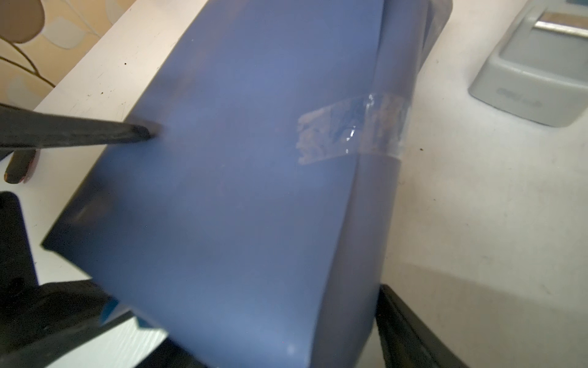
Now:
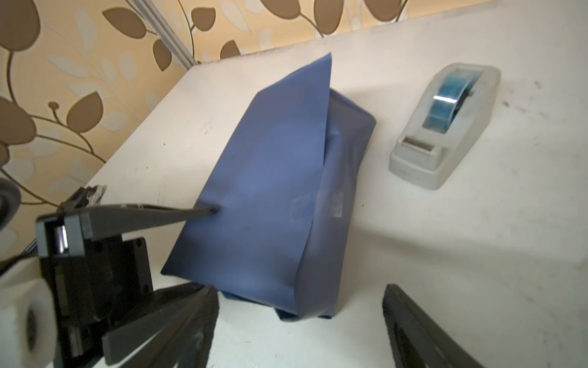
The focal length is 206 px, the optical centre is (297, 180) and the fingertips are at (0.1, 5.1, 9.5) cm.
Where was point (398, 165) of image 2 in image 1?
[500, 78]
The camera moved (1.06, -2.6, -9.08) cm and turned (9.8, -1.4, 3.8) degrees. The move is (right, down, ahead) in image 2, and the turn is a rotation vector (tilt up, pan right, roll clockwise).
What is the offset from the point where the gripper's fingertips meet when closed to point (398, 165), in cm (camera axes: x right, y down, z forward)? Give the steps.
Same point in image 1: (500, 78)
Lens distortion: small
Without the rotation = (500, 78) rotated by (-9.8, 1.4, -3.8) degrees = (489, 105)
Parallax in x = 489 − 398 = 91 px
Pixels from centre = 489 − 297 = 192 px
Depth = (focal length × move right − pixels from centre × move ahead) ÷ parallax = (206 × 1.06 − 192 × (-9.08)) ÷ 91 = (218.36 − (-1743.36)) ÷ 91 = 1961.72 ÷ 91 = 21.6 cm
Right of the camera = (x − centre x) × depth ÷ focal length = (398 − 297) × 21.6 ÷ 206 = 10.6 cm
Down from the camera = (y − centre y) × depth ÷ focal length = (165 − 180) × 21.6 ÷ 206 = -1.6 cm
From the fingertips = (right, down, depth) − fingertips = (10.6, -1.6, 21.6) − (0.1, 5.1, 9.5) = (10.5, -6.7, 12.1) cm
Would the fingertips close on that exact spot? no
